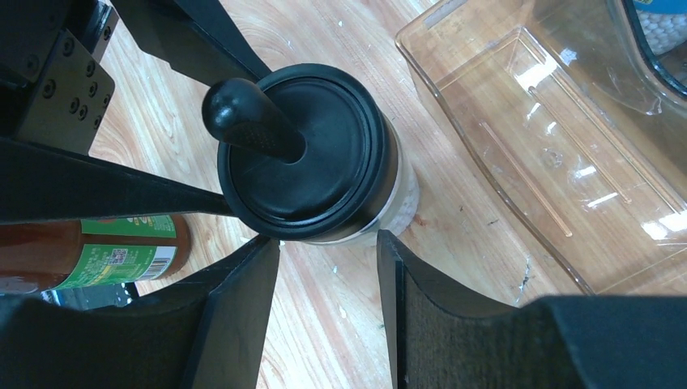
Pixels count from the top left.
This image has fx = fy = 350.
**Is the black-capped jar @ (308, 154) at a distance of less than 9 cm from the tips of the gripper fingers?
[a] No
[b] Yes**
[b]

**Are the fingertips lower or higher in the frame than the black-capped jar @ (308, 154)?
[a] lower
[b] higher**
[a]

